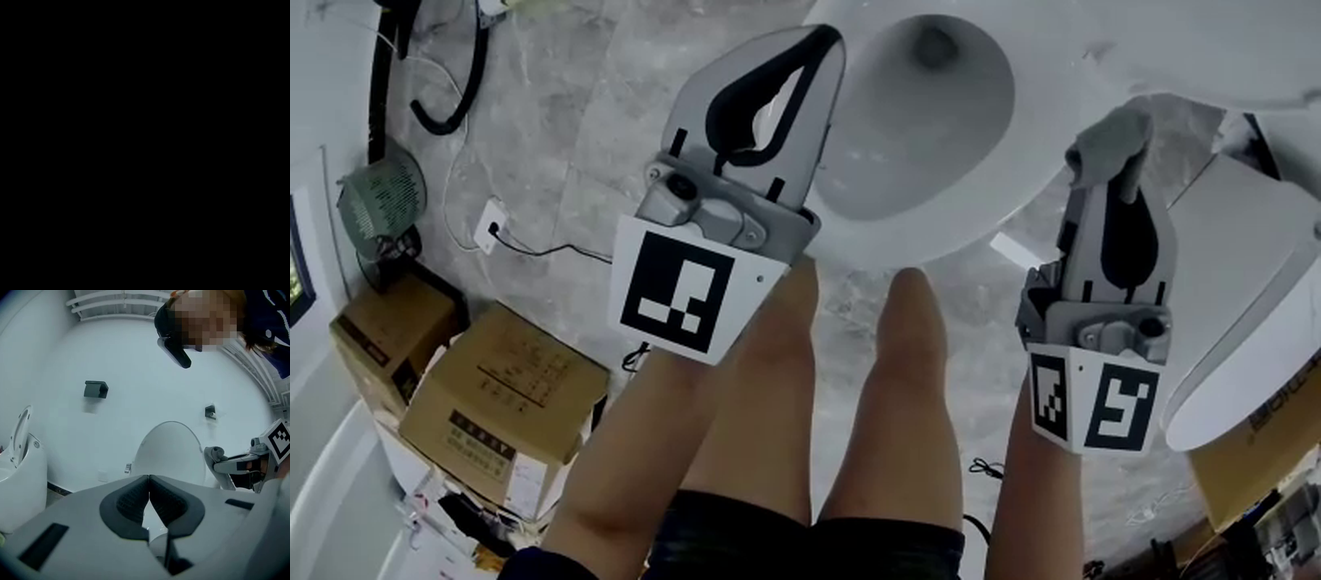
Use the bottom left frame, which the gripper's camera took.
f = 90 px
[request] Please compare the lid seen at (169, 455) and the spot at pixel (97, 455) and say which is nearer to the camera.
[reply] Pretty sure it's the lid seen at (169, 455).
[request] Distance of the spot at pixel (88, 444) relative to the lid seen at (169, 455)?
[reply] I'd say 66.3 cm.
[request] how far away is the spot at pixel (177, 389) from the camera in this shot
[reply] Looks like 78.1 cm.
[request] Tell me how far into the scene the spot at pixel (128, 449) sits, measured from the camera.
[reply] Around 70.3 cm.
